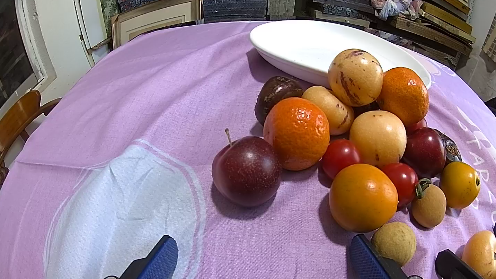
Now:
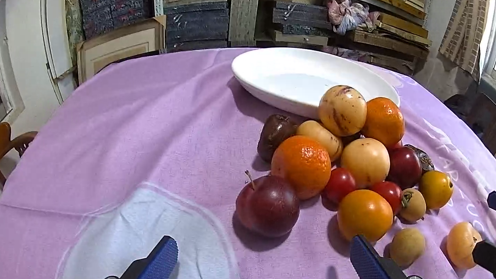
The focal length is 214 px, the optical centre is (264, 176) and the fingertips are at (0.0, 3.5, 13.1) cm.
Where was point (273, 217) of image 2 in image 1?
[241, 180]
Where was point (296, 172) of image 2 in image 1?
[282, 135]
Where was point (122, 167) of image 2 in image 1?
[126, 126]
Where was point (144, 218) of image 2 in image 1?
[130, 173]
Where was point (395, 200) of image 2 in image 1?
[408, 186]
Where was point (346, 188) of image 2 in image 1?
[347, 162]
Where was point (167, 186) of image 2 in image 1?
[159, 145]
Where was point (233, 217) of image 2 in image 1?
[213, 180]
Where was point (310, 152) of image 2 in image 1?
[302, 114]
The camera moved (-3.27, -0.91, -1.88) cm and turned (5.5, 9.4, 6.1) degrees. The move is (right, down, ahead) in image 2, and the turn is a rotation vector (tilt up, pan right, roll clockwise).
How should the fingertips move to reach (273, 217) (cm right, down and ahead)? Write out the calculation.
In image 1: (241, 180)
Lens distortion: small
With the camera's turn undone = (241, 180) rotated by (-5.5, -9.4, -6.1) degrees = (206, 206)
Parallax in x = 206 − 273 = -67 px
Pixels from centre = 206 − 264 = -58 px
Depth = (focal length × move right − pixels from centre × move ahead) ÷ parallax = (214 × (-3.27) − (-58) × (-1.88)) ÷ (-67) = (-699.78 − 109.04) ÷ (-67) = -808.82 ÷ (-67) = 12.1 cm
Right of the camera = (x − centre x) × depth ÷ focal length = (273 − 264) × 12.1 ÷ 214 = 0.5 cm
Down from the camera = (y − centre y) × depth ÷ focal length = (217 − 176) × 12.1 ÷ 214 = 2.3 cm
From the fingertips = (right, down, depth) − fingertips = (0.5, 2.3, 12.1) − (0.0, 3.5, 13.1) = (0.5, -1.2, -1.0) cm
Would closing now pinch that exact spot? maybe
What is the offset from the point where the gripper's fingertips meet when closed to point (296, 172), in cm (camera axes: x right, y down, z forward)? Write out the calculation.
In image 1: (282, 135)
Lens distortion: small
With the camera's turn undone = (282, 135) rotated by (-5.5, -9.4, -6.1) degrees = (244, 156)
Parallax in x = 244 − 296 = -52 px
Pixels from centre = 244 − 264 = -20 px
Depth = (focal length × move right − pixels from centre × move ahead) ÷ parallax = (214 × (-3.27) − (-20) × (-1.88)) ÷ (-52) = (-699.78 − 37.6) ÷ (-52) = -737.38 ÷ (-52) = 14.2 cm
Right of the camera = (x − centre x) × depth ÷ focal length = (296 − 264) × 14.2 ÷ 214 = 2.1 cm
Down from the camera = (y − centre y) × depth ÷ focal length = (172 − 176) × 14.2 ÷ 214 = -0.3 cm
From the fingertips = (right, down, depth) − fingertips = (2.1, -0.3, 14.2) − (0.0, 3.5, 13.1) = (2.1, -3.8, 1.1) cm
Would closing now pinch that exact spot? no
